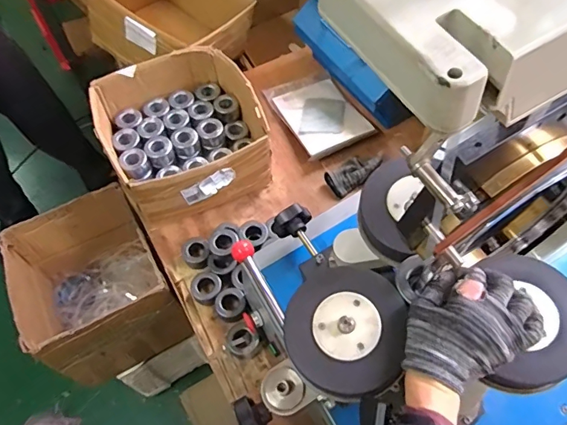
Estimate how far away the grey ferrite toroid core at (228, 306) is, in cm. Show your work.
Endpoints: (230, 287), (230, 322)
Actual size ≈ 7.0 cm
Size in pixels = 322 - 287 = 35 px
Focal length ≈ 450 px
Depth = focal length · actual size / size in pixels = 450 · 7.0 / 35 = 90.0 cm
